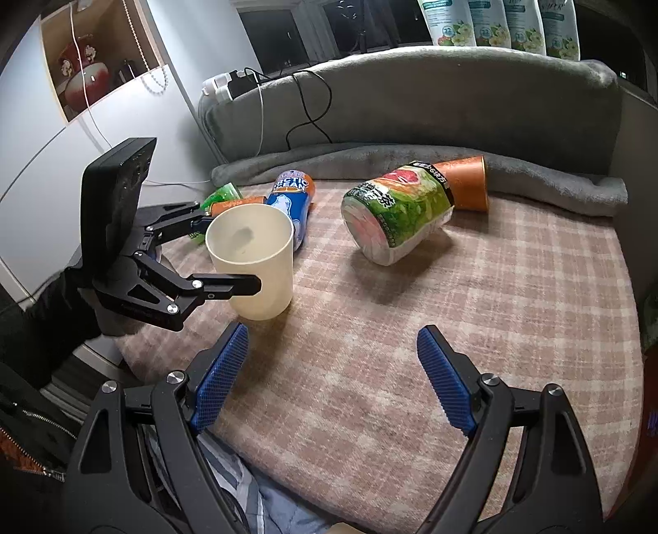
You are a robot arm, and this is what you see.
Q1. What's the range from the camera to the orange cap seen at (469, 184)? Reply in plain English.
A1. It's roughly 240 mm from the lens.

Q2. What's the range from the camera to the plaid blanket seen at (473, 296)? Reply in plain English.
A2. It's roughly 208 mm from the lens.

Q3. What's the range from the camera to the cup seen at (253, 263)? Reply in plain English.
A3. It's roughly 184 mm from the lens.

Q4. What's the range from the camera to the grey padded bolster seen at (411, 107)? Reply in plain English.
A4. It's roughly 308 mm from the lens.

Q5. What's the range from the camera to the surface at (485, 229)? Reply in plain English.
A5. It's roughly 256 mm from the lens.

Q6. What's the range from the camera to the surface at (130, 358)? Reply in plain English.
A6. It's roughly 274 mm from the lens.

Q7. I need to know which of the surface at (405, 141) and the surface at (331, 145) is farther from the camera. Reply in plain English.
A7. Looks like the surface at (331, 145).

